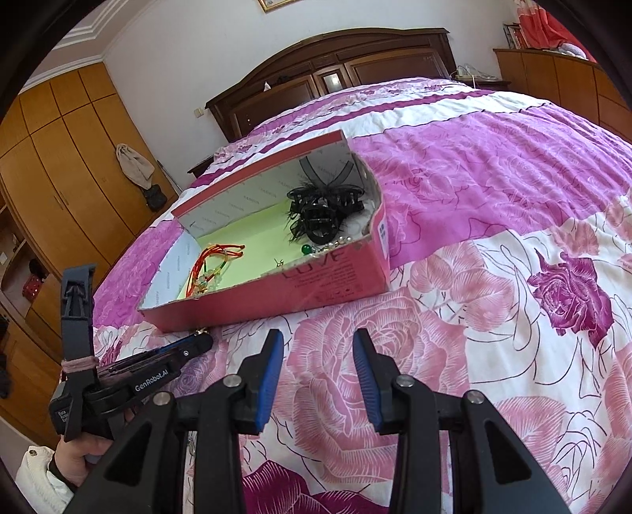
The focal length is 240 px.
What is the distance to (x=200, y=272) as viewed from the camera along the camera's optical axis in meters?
0.305

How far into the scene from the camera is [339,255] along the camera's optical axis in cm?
14.8

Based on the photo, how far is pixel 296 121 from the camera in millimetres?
1134

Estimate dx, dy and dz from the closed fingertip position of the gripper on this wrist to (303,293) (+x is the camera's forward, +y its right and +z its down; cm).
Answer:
(4.3, -1.0, -2.4)

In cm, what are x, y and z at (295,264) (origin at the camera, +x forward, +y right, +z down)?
(15.3, -1.3, -0.7)

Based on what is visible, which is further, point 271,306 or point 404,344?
point 271,306

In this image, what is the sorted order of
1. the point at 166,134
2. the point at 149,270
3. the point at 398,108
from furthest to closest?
the point at 166,134 → the point at 398,108 → the point at 149,270

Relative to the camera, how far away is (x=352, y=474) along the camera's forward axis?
9.0 cm

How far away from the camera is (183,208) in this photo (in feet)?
1.001

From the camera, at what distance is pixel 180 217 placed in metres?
0.316

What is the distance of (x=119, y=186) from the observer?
1.520 meters

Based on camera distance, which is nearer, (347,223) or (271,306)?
(271,306)

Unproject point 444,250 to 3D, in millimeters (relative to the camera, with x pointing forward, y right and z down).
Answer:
(164, 96, -19)

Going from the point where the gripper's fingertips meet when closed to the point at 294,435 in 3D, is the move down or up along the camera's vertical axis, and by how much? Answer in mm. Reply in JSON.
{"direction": "down", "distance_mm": 57}

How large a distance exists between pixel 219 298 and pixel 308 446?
0.414ft

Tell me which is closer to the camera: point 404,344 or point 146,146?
point 404,344

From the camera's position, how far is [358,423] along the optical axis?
0.111 meters

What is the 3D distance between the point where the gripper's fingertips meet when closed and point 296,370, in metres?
0.037

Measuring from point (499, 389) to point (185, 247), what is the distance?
39.3 centimetres

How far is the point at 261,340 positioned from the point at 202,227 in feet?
0.776

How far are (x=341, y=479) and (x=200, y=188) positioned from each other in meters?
0.974

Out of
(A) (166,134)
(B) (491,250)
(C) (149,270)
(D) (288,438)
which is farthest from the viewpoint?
(A) (166,134)

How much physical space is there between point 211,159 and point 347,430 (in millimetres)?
2021

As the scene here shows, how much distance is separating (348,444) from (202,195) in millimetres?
322

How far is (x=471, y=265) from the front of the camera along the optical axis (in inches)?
5.79

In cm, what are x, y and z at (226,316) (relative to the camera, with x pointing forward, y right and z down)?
(20.0, -7.9, 3.6)

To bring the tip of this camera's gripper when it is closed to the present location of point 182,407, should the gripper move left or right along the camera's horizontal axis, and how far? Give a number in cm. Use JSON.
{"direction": "left", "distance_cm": 4.8}
